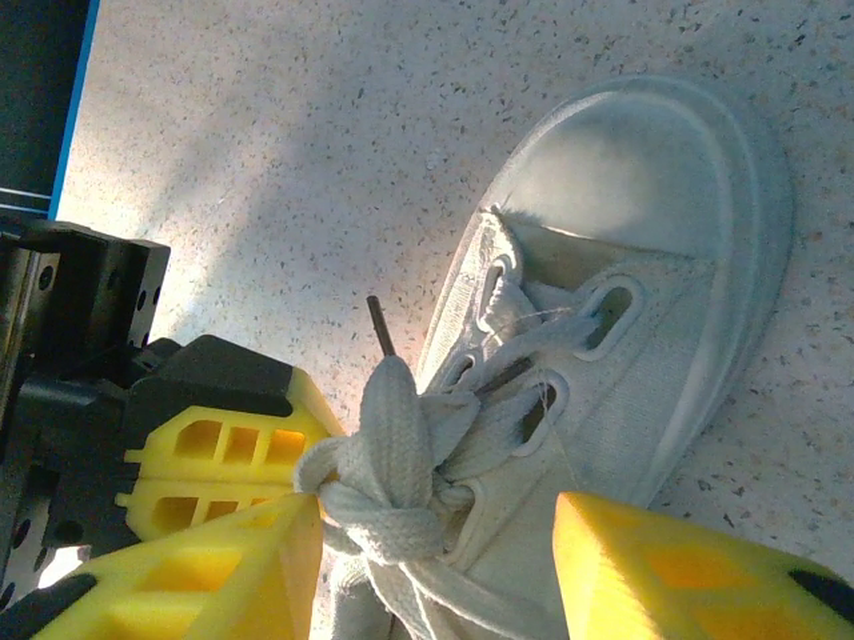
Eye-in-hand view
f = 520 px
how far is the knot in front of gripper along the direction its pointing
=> 1.0 in
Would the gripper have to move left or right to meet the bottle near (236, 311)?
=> The camera can't see the bottle from here.
